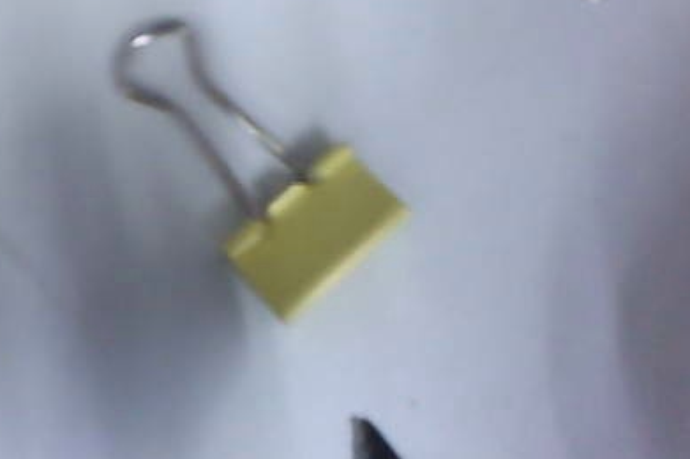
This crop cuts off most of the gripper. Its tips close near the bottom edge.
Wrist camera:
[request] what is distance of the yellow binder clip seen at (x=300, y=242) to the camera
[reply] Approximately 12.1 cm
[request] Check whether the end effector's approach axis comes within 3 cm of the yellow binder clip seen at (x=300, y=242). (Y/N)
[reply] Y
